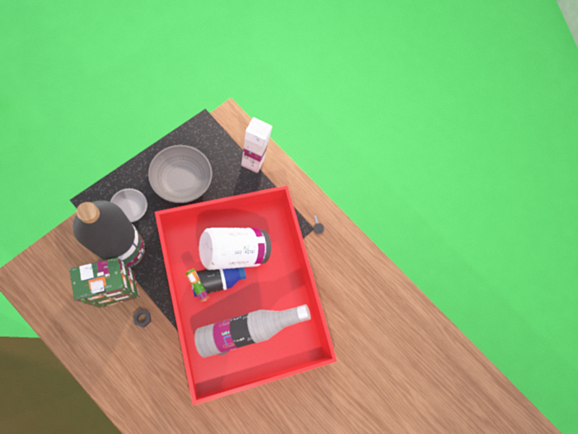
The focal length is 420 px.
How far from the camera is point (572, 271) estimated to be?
2007 millimetres

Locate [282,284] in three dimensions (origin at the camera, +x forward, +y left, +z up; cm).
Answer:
(98.3, 1.6, -15.7)

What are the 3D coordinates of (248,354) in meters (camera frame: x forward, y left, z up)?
(0.927, 0.088, -0.302)

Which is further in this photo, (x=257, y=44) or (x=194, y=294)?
(x=257, y=44)

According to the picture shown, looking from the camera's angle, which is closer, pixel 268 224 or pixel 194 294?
pixel 194 294

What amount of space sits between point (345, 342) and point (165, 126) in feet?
4.38

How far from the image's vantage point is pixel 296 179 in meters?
1.07

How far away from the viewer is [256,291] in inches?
38.14

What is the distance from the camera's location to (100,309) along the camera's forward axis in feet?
2.98

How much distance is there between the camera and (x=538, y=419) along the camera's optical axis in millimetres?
993

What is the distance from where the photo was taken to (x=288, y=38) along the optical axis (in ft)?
6.97

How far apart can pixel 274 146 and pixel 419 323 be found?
1.851ft

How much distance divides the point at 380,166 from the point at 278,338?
4.123 feet

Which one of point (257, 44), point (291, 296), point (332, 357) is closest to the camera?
point (332, 357)

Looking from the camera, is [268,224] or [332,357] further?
[268,224]

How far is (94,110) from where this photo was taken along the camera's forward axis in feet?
6.08

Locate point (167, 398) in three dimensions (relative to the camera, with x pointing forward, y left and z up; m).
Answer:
(0.881, 0.252, -0.377)

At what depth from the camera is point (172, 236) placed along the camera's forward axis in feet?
3.20

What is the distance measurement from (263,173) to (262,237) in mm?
206

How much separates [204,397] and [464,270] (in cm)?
145.5

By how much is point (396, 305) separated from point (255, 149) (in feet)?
1.64

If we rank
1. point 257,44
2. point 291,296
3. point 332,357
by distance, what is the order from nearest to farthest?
1. point 332,357
2. point 291,296
3. point 257,44

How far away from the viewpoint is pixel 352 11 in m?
2.24
